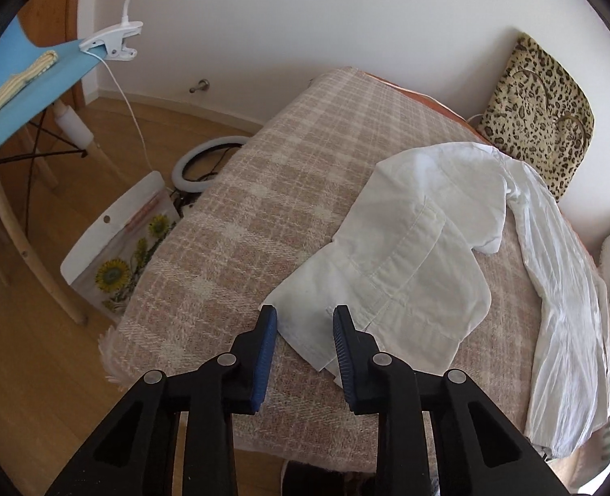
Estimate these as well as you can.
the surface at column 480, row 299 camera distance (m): 0.13
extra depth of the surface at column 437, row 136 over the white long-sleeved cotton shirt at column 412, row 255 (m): 0.17
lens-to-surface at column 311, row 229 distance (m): 0.16
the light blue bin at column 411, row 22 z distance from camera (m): No light blue bin visible
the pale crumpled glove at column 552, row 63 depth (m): No pale crumpled glove in view
